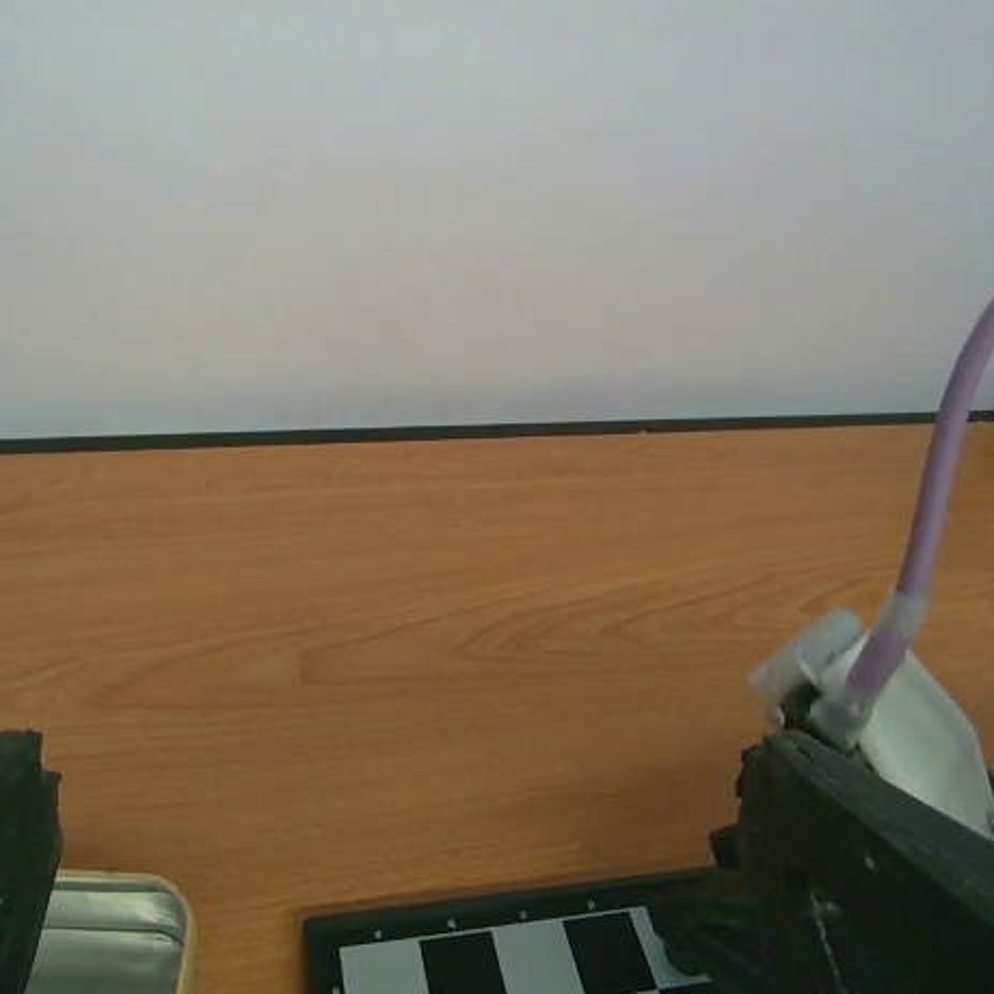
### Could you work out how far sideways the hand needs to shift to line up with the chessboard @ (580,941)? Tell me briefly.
It's 3.0 in to the right.

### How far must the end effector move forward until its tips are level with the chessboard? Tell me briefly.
Roughly 6.7 in.

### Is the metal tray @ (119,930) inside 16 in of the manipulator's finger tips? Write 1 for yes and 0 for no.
1

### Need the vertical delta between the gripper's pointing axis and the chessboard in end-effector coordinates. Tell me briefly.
The chessboard is 10.0 in down.

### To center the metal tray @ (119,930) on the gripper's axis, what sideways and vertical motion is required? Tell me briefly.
It's 4.5 in to the left and 9.5 in down.

